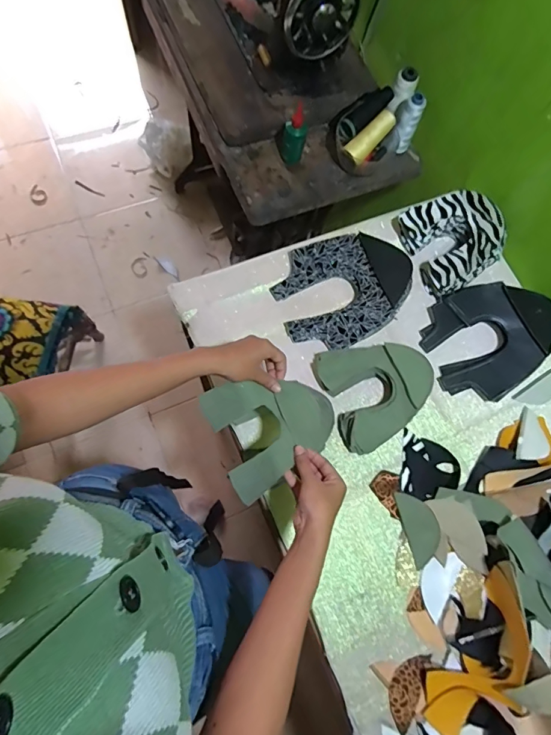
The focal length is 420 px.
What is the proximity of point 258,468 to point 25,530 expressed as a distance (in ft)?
1.083

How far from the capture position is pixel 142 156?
163.4 centimetres

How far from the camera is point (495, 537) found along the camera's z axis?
62.1cm

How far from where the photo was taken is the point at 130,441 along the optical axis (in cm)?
138.4

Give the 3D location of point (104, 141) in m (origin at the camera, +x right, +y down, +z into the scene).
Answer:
(-0.697, -0.919, 1.702)

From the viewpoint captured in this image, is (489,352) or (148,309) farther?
(148,309)

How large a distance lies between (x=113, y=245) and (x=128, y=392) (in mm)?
1274

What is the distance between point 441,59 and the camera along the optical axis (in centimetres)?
78.1

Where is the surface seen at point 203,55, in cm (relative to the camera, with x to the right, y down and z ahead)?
(-15.2, -65.9, 88.2)

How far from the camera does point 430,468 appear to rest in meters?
0.673

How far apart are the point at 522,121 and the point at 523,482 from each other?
58.2cm

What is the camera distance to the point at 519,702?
535mm

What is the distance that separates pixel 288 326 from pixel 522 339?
0.398m

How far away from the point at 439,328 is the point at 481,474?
25.2cm

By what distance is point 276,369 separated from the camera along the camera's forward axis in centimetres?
59.3

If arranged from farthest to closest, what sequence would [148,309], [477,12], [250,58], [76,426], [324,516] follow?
[148,309], [250,58], [477,12], [324,516], [76,426]

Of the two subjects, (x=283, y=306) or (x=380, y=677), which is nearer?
(x=380, y=677)

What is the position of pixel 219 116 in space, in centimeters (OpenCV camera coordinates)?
(-11.1, -50.0, 83.5)

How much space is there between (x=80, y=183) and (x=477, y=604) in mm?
1804

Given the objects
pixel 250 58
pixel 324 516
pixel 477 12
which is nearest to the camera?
pixel 324 516

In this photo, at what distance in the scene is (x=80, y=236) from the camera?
153.8 centimetres

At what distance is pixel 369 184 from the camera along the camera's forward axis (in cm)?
84.2

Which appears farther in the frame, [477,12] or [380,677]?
[477,12]
